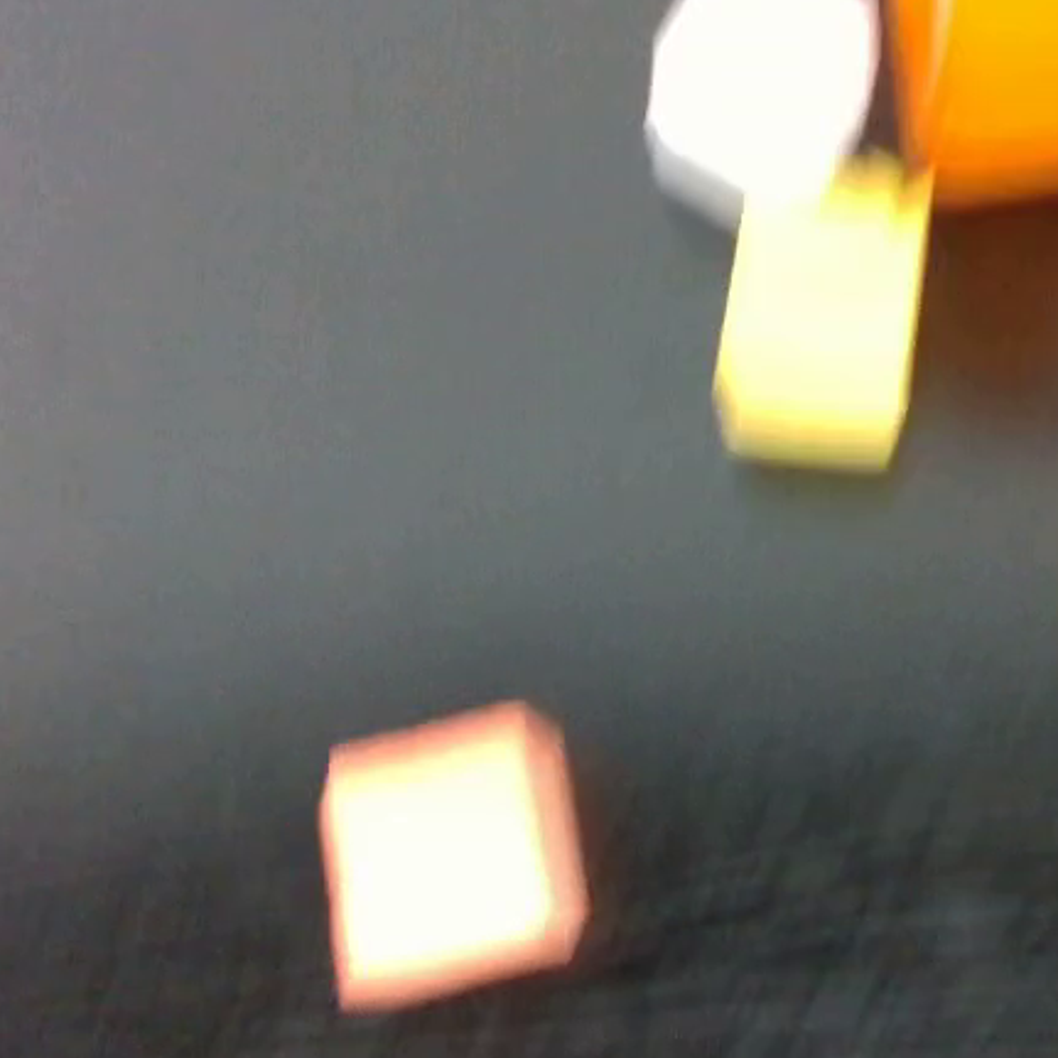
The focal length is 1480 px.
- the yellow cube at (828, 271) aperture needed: 0.04 m
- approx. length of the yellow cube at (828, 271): 0.06 m
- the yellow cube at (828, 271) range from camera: 0.30 m
